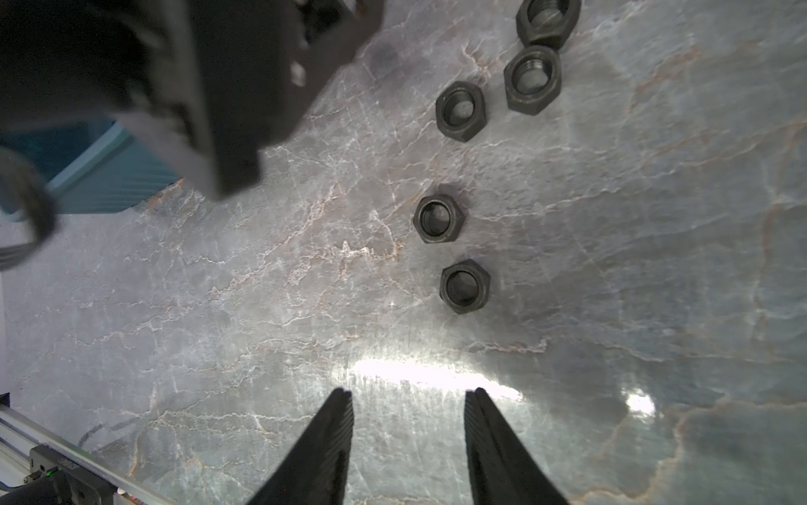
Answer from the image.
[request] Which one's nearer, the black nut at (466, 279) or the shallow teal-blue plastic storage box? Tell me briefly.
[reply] That would be the black nut.
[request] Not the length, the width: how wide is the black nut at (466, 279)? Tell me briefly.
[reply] It's about 2.1cm across.
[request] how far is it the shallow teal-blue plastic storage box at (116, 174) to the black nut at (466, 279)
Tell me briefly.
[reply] The distance is about 22.1cm.
